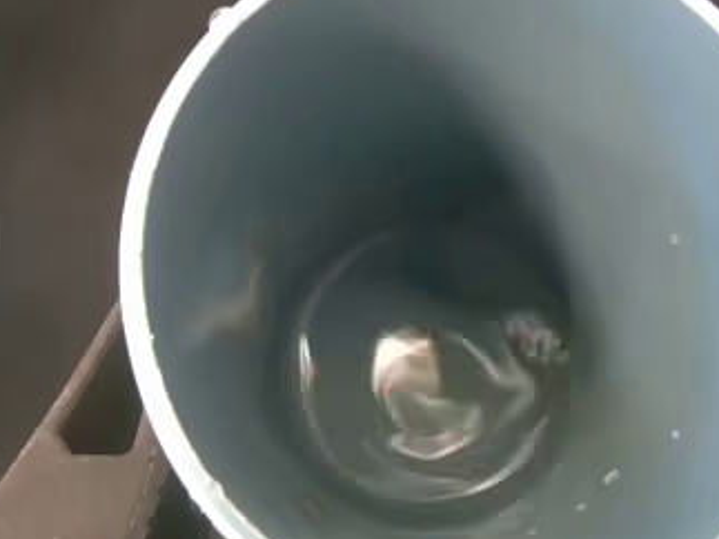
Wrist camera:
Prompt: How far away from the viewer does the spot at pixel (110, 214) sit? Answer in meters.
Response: 0.297 meters

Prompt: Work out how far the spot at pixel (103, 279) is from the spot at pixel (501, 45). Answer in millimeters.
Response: 226 millimeters

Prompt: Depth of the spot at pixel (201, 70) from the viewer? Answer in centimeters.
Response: 7.8 centimeters

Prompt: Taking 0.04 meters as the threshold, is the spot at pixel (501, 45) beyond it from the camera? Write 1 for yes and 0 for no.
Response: 1

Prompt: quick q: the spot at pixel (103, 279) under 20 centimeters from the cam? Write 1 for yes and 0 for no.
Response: 0

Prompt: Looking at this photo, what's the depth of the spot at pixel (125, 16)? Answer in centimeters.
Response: 33.0 centimeters

